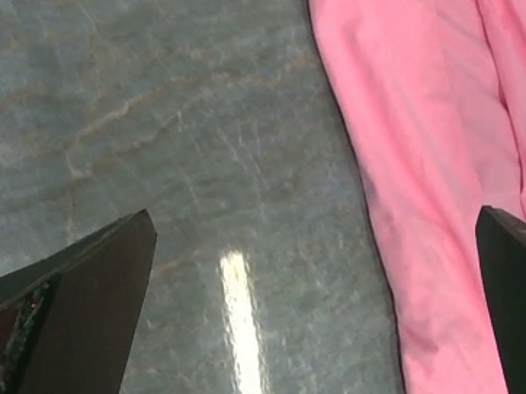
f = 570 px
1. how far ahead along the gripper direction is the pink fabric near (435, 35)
The fingertips would draw even with the pink fabric near (435, 35) after a forward move of 0.267 m.
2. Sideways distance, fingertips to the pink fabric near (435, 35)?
The off-center distance of the pink fabric near (435, 35) from the gripper centerline is 0.091 m right.
